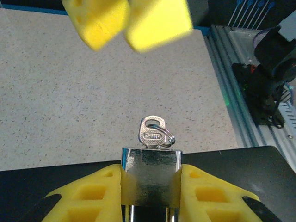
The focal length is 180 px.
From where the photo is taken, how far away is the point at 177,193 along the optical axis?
0.079m

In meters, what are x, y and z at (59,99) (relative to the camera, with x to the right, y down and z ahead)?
(-0.185, -0.023, 0.374)

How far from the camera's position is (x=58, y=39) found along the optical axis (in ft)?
1.613

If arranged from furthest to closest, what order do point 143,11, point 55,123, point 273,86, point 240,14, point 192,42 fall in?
1. point 240,14
2. point 192,42
3. point 273,86
4. point 55,123
5. point 143,11

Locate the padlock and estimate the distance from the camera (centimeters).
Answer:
(150, 164), 8.1 centimeters

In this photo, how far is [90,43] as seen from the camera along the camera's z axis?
4.49 inches

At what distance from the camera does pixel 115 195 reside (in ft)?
0.207

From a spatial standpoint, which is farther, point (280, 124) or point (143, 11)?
point (280, 124)

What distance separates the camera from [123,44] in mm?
512

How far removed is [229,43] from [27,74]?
585 millimetres

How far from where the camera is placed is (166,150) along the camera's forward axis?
8.3 centimetres

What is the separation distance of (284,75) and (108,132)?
0.357m

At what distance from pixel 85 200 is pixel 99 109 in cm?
32.2

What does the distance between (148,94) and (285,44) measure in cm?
27.8

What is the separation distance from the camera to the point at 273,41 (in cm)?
34.5

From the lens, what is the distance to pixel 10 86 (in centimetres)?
38.0

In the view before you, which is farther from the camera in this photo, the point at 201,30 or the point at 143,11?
the point at 201,30

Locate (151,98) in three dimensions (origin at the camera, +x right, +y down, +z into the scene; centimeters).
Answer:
(0.7, -2.7, 40.3)
